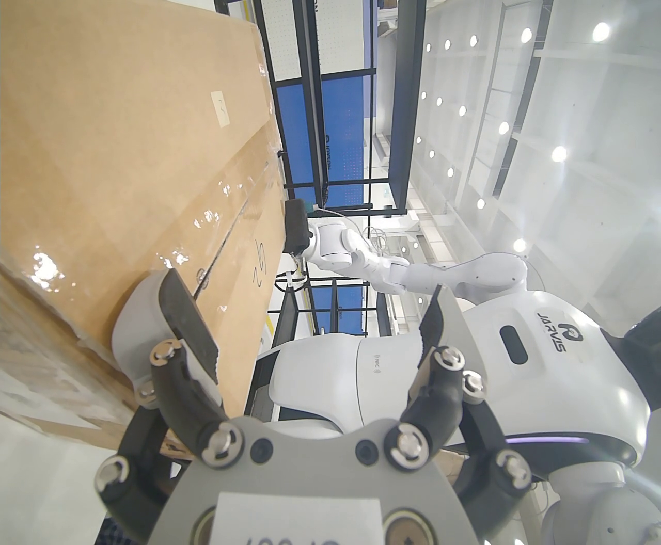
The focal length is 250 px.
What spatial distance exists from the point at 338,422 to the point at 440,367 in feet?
1.43

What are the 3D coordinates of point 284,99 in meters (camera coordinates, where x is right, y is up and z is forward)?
(-0.320, 1.806, 2.457)

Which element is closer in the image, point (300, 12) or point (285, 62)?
point (300, 12)

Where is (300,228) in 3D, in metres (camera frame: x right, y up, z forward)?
(-0.024, 0.073, 0.376)

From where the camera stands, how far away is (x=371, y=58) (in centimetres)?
222.9

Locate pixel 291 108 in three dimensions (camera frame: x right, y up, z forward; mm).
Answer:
(-254, 1730, 2492)

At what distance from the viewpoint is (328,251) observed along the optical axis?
20.03 inches

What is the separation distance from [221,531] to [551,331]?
1.574ft

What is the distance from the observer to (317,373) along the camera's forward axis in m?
0.49

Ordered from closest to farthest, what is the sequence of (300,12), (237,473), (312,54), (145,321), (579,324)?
(237,473) < (145,321) < (579,324) < (300,12) < (312,54)

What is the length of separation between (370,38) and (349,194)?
1483mm

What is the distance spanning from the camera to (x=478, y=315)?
44.5cm

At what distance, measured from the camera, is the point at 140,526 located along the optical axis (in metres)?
0.05

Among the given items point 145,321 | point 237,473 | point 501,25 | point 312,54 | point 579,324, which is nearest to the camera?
point 237,473

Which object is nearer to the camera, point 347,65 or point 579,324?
point 579,324

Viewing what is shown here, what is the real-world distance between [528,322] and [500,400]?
0.13 m

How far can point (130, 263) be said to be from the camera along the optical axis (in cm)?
8.9

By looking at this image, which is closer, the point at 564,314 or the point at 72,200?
the point at 72,200

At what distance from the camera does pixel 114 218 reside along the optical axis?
8.1 centimetres

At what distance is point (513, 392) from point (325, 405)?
0.30 metres

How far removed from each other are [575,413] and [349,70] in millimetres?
3008

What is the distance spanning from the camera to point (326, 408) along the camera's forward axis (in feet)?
1.49

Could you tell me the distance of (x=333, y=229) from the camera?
1.704ft
